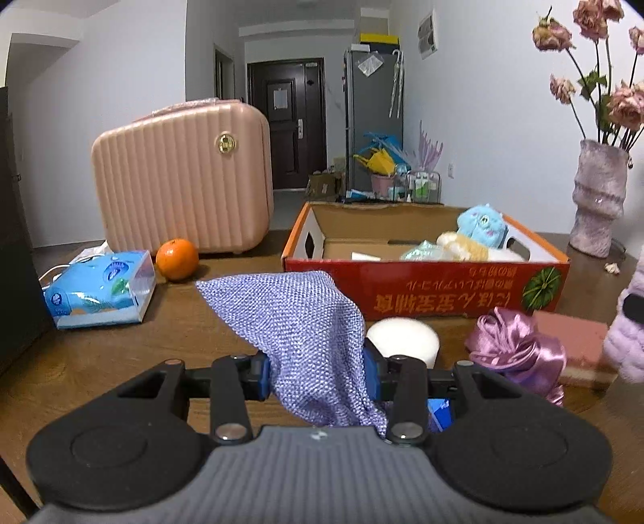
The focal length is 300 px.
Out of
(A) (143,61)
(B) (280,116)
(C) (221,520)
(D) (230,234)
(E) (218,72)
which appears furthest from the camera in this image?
(B) (280,116)

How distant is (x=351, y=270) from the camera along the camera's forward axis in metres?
0.277

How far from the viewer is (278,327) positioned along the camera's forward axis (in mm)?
126

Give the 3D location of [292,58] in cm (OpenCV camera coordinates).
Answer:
(-43.3, -317.8, 370.7)

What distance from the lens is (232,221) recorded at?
0.433 meters

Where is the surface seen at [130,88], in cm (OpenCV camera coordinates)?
(-176.2, -168.4, 199.5)

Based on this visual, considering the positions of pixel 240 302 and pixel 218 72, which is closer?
pixel 240 302

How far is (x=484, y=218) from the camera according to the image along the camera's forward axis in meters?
0.416

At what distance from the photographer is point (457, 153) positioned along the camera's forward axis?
158.4 centimetres

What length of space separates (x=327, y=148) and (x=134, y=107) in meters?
2.989

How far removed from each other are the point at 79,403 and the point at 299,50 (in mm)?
4871

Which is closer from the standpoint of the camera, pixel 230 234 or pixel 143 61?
pixel 230 234

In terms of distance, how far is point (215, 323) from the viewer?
308 millimetres

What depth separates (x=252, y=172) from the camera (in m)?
0.410

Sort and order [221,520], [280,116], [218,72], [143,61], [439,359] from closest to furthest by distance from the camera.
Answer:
[221,520], [439,359], [143,61], [218,72], [280,116]

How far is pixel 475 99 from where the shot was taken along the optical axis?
1252mm

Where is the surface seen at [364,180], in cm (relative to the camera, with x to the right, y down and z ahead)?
(44.1, -89.5, 291.6)

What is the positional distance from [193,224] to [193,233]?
0.015m

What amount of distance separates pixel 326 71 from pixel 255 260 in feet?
14.835

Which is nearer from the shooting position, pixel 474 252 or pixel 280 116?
pixel 474 252

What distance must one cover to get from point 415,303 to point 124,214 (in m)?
0.453

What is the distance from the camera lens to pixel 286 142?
4.369m

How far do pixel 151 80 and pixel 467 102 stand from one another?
8.346 ft
